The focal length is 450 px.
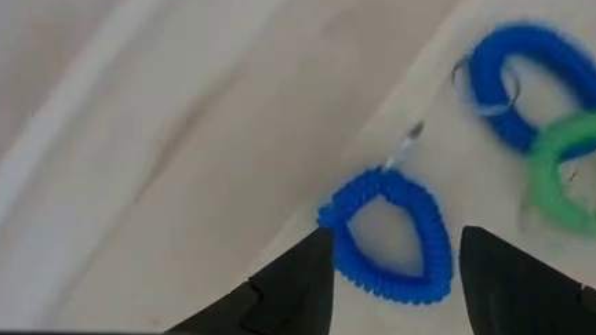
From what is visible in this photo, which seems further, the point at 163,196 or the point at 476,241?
the point at 163,196

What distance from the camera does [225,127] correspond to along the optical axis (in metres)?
0.16

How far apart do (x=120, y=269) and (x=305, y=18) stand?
11.3 centimetres

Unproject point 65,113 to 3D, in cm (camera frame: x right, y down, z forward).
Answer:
(-8.2, -1.9, 16.7)

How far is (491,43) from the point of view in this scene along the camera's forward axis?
0.495 feet

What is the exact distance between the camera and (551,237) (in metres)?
0.16

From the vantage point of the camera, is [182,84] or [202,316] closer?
[202,316]

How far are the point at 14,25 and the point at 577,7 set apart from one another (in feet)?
0.66

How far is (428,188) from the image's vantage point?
161 millimetres

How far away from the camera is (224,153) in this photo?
0.17 m

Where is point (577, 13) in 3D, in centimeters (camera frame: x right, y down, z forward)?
(10.3, -5.7, 15.4)

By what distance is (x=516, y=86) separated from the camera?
152 mm

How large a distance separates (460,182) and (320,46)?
2.80 inches

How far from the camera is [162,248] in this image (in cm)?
16.9

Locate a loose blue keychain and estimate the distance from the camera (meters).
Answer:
(385, 235), 0.162 meters

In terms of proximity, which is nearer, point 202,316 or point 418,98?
point 202,316

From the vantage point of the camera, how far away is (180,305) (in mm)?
170

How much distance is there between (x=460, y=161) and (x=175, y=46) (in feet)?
0.36
